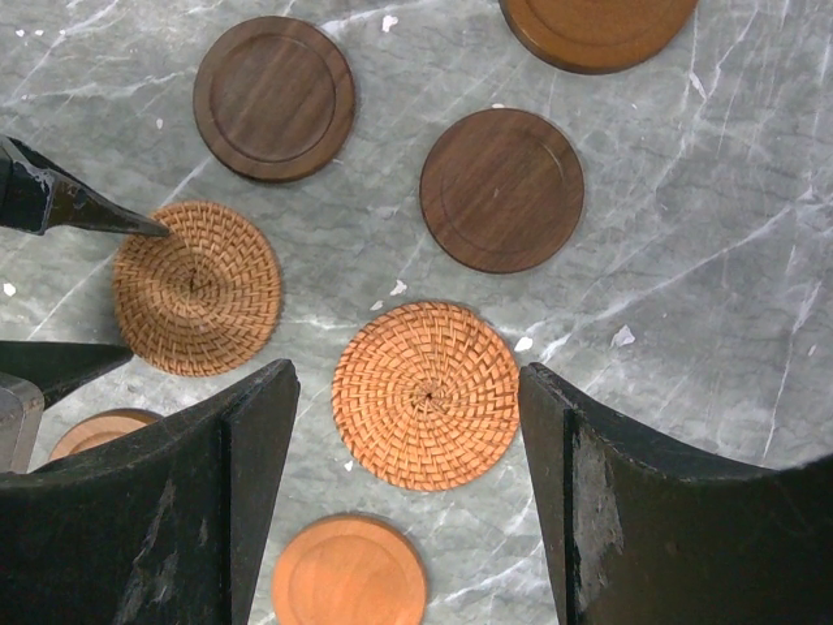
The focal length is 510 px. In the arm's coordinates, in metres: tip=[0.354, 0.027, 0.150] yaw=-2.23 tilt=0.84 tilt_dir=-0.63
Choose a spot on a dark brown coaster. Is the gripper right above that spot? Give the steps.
Dark brown coaster: at (273, 90)
Going straight down, the gripper lands at: (428, 328)
Error right in the picture ~ -0.087 m
Error up in the picture ~ 0.130 m
Picture right, in the arm's axes = (cos(yaw), sin(yaw)) = (cos(-2.23), sin(-2.23)) = (-0.612, -0.790)
Picture up, in the arm's axes = (-sin(yaw), cos(yaw)) = (0.790, -0.612)
Move = error right * picture right + error up * picture up = -0.087 * (-0.612, -0.790) + 0.130 * (0.790, -0.612) = (0.156, -0.011) m
Target = tip + move = (0.354, 0.027) + (0.156, -0.011) = (0.510, 0.016) m
Length of the move = sqrt(0.156**2 + (-0.011)**2) = 0.156 m
Lined up (within 0.02 m)? 0.156 >= 0.02, so no
